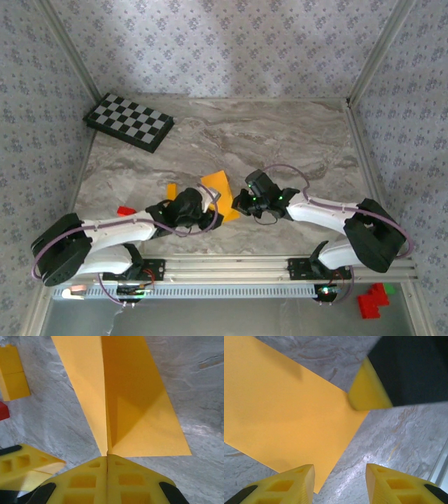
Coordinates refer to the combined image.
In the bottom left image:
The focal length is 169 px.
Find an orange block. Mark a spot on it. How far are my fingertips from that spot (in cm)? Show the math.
Where the fingertips would meet: at (107, 464), depth ≈ 9.3 cm
Orange block: at (10, 372), depth ≈ 24.5 cm
Forward = object depth - fingertip depth = 24.5 - 9.3 = 15.2 cm
Right of the fingertips ≈ -14.2 cm
Down from the fingertips ≈ -7.7 cm
Distance = √(forward² + right² + down²) = √(15.2² + (-14.2)² + (-7.7)²) = 22.2 cm
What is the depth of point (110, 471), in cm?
7.2
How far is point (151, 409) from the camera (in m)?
0.125
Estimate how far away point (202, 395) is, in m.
0.101
